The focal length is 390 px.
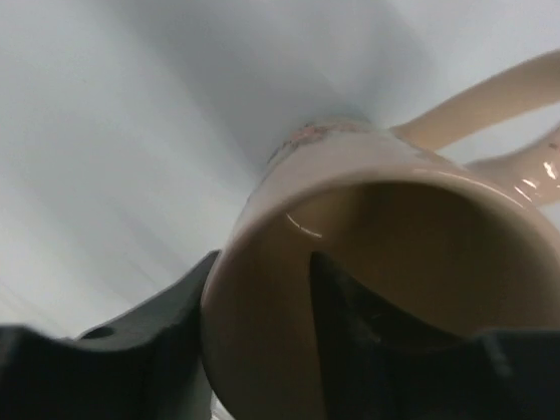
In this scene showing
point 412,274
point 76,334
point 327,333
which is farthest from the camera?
point 76,334

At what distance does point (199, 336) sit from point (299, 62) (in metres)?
0.158

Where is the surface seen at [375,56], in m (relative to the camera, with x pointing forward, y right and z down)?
(0.202, 0.049, -0.078)

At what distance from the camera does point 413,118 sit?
0.211m

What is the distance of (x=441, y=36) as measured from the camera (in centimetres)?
19.7

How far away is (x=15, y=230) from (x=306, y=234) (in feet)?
0.619

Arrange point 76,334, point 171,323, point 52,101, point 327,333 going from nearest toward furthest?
point 171,323
point 327,333
point 52,101
point 76,334

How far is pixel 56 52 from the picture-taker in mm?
209

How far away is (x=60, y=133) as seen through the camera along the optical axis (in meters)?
0.225

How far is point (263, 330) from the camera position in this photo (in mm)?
138

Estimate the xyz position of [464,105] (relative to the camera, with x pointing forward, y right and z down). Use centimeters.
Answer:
(20.6, 9.6, -5.4)

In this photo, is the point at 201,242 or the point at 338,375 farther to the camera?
the point at 201,242

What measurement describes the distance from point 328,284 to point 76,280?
0.216 metres

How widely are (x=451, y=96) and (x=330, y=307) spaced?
0.512ft

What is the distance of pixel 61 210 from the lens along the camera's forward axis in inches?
9.52

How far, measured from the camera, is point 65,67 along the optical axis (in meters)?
0.211

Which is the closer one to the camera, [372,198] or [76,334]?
[372,198]

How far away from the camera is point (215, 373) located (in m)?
0.106

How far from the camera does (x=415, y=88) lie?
20.6cm

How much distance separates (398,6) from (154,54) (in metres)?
0.127

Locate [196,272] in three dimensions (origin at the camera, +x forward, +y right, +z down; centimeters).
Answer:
(11.5, -2.5, 1.8)

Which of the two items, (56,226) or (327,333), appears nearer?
(327,333)

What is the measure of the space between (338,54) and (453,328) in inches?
5.57
